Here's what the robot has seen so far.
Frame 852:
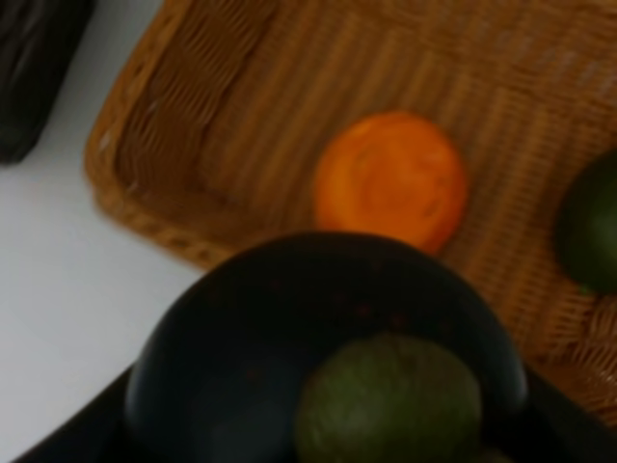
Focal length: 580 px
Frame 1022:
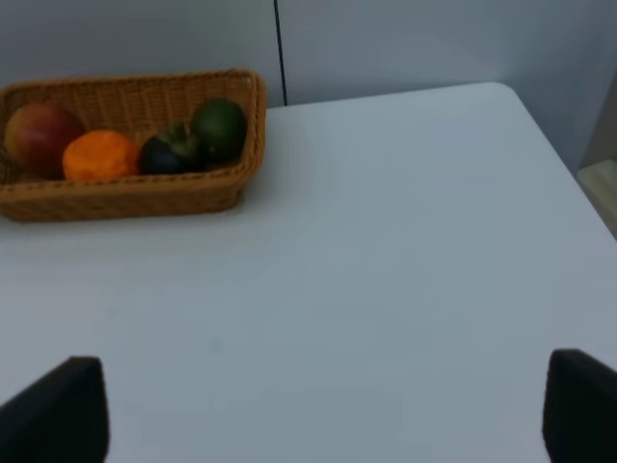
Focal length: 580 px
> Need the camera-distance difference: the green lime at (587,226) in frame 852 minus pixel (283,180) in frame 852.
roughly -52 millimeters
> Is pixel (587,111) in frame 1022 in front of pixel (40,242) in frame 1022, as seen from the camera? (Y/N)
N
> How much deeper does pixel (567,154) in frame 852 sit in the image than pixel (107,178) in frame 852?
roughly 74 millimeters
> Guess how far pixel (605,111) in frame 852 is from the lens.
roughly 342 millimeters
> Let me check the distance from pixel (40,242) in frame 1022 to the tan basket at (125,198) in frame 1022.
roughly 104 millimeters
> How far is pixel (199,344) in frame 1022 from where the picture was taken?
roughly 474 millimeters
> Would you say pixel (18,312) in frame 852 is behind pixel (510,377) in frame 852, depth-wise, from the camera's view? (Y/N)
Y
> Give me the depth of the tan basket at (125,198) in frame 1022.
roughly 541 millimeters
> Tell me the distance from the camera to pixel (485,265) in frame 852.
roughly 332 millimeters
